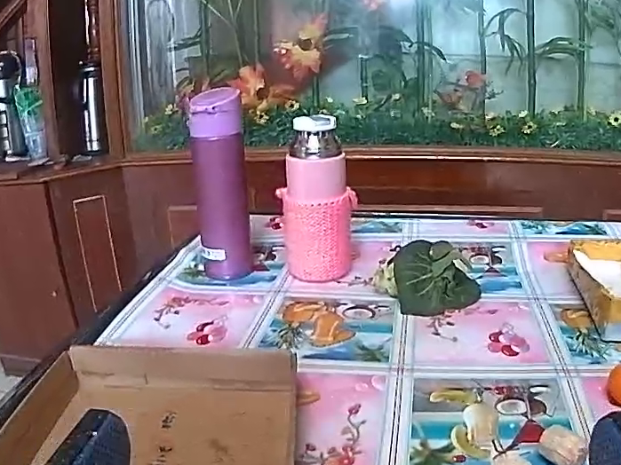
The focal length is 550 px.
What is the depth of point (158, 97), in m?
1.531
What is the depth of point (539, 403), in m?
0.408
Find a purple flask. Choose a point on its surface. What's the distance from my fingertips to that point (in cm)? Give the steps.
Where the fingertips would meet: pixel (359, 394), depth ≈ 13.1 cm
Purple flask: pixel (212, 114), depth ≈ 58.0 cm
Forward = object depth - fingertip depth = 58.0 - 13.1 = 44.9 cm
Right of the fingertips ≈ -16.4 cm
Down from the fingertips ≈ -18.9 cm
Total distance = sqrt(forward^2 + right^2 + down^2) = sqrt(44.9^2 + (-16.4)^2 + (-18.9)^2) = 51.4 cm
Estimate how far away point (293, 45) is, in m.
1.409
